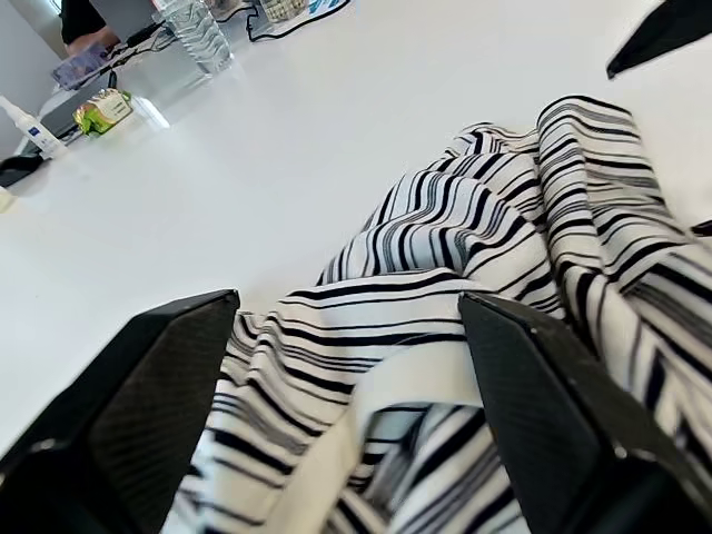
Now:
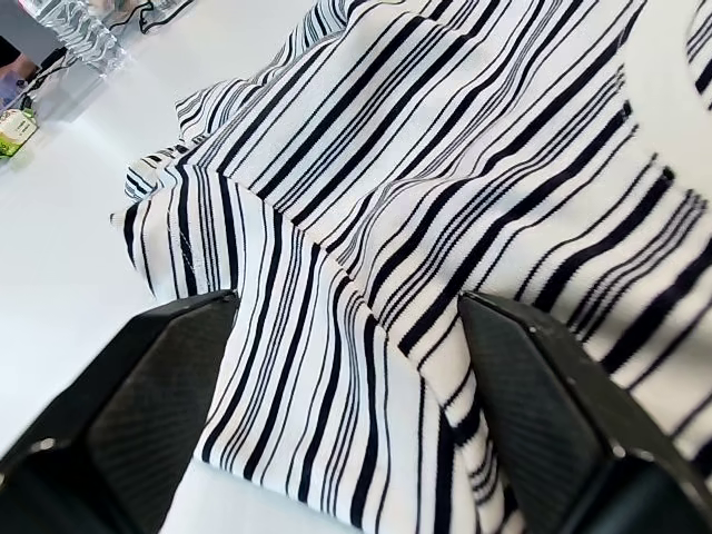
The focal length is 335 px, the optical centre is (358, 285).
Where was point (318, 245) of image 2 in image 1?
moved
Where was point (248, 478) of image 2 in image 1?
out of view
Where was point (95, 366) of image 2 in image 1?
on the gripper
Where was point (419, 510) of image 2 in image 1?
out of view
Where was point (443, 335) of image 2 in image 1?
moved
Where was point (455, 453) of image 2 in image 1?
moved
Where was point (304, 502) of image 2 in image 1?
out of view
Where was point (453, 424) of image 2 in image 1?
moved
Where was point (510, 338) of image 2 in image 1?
on the gripper
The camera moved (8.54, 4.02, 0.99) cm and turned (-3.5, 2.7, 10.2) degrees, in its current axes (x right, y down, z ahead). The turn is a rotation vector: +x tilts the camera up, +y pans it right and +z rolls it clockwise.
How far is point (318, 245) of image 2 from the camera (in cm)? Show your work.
Same point in image 1: it moved, so can't triangulate
Depth ≈ 13.2 cm
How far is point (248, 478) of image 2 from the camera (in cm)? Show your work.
Same point in image 1: out of view, so can't triangulate
Depth ≈ 10.6 cm
